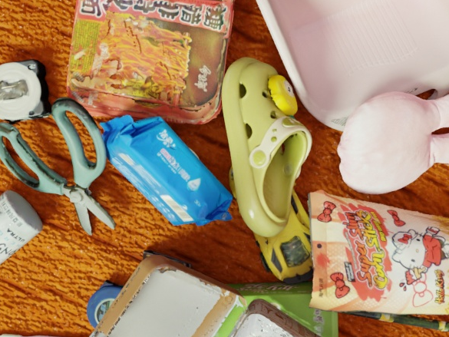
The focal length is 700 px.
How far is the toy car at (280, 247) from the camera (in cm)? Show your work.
Edge pixels: (293, 190), (300, 283)
Actual size ≈ 10.2 cm
Apparent size = √((300 - 293)² + (283 - 190)²) = 93 px
Depth = focal length × actual size / apparent size = 700 × 10.2 / 93 = 76.8 cm
